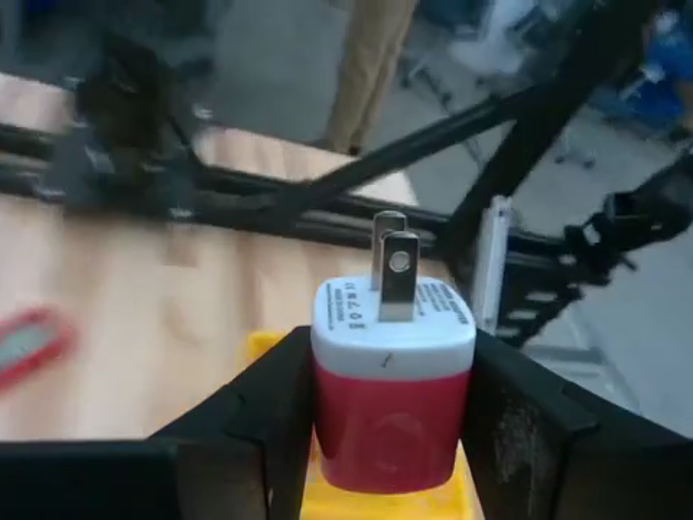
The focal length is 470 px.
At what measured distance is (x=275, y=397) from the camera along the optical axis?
69mm

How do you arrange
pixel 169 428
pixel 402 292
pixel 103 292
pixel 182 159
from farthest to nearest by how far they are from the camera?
1. pixel 182 159
2. pixel 103 292
3. pixel 402 292
4. pixel 169 428

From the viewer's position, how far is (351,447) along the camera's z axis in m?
0.086

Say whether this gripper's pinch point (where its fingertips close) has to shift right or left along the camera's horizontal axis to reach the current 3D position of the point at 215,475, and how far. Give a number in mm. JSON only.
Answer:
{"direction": "left", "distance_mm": 21}

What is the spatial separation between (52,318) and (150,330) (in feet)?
0.224

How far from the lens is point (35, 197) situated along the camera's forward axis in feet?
1.357

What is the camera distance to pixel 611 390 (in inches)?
72.21

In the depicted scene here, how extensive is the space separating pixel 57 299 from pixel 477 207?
0.414 m

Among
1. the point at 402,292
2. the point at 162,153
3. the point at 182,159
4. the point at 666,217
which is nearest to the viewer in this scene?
the point at 402,292

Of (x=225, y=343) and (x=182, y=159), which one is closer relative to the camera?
(x=225, y=343)

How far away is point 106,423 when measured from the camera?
0.306m

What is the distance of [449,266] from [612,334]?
192.2cm

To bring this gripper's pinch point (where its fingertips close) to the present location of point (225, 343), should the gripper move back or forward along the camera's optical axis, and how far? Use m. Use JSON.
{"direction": "forward", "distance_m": 0.275}

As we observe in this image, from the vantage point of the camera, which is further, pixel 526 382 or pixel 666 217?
pixel 666 217

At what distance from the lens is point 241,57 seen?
8.631ft

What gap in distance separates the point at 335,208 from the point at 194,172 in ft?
0.530

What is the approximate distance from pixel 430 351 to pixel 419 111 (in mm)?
3097

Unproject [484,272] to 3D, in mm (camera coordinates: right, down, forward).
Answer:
(150, 13, 510)

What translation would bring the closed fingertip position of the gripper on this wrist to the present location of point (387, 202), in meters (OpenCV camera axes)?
(0.042, -0.091, 0.474)

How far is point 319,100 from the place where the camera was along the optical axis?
103.03 inches

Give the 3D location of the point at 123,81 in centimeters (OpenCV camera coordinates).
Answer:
(-16.5, -13.2, 34.4)

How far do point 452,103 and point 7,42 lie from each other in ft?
8.222

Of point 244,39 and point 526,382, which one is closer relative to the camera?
point 526,382

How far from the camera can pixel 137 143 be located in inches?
15.40

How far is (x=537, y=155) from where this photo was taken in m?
0.467

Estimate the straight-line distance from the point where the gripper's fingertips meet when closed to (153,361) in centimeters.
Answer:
29.0

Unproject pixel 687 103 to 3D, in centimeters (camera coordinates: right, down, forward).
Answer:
(289.4, -132.9, 395.4)
